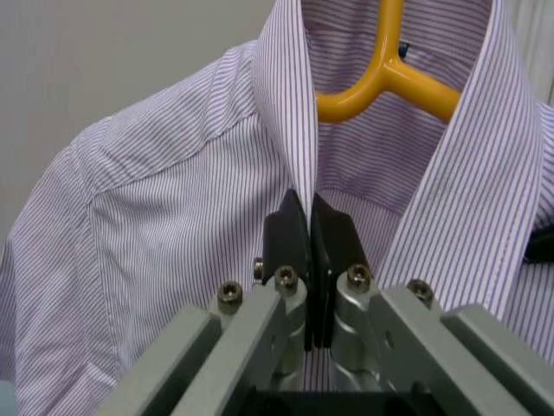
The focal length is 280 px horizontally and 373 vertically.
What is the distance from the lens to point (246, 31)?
0.458 meters

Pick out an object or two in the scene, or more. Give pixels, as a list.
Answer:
- hanger (390, 74)
- shirt (173, 191)
